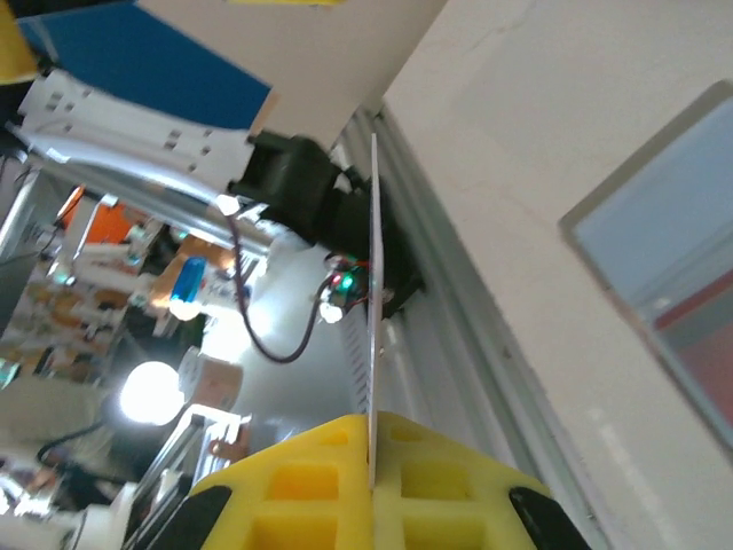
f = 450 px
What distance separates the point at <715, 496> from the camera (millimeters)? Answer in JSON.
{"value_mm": 167}
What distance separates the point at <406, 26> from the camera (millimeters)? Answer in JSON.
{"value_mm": 631}
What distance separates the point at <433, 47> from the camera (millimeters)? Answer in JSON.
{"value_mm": 548}
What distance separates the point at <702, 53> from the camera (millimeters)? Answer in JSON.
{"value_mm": 241}
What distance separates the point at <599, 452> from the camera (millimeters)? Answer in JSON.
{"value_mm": 207}
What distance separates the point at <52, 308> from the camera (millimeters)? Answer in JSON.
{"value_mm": 4036}
